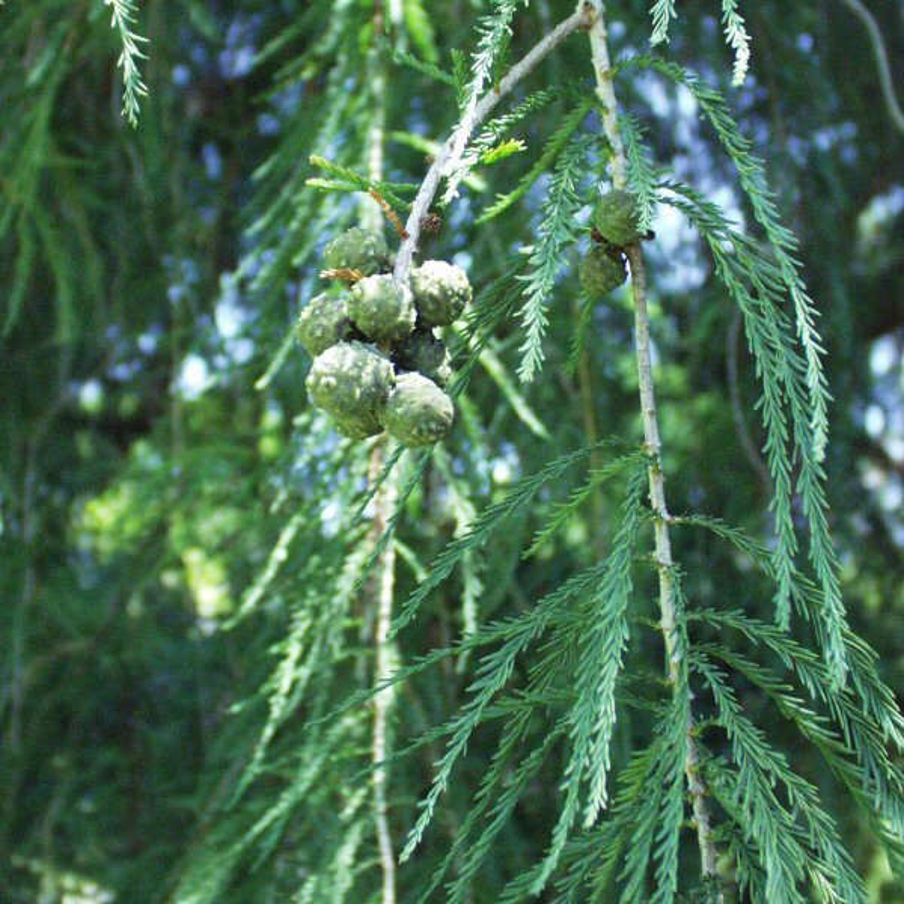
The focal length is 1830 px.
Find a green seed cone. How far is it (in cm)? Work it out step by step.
Pixel: (351, 383)
Opposite edges: (323, 353), (378, 412)
Apparent size = √((378 − 323)² + (412 − 353)²) = 81 px
True size ≈ 2.2 cm
Depth = focal length × true size / apparent size = 1830 × 2.2 / 81 = 49.7 cm
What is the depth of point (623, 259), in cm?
57.0
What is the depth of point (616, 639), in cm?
50.5
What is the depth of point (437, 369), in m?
0.522
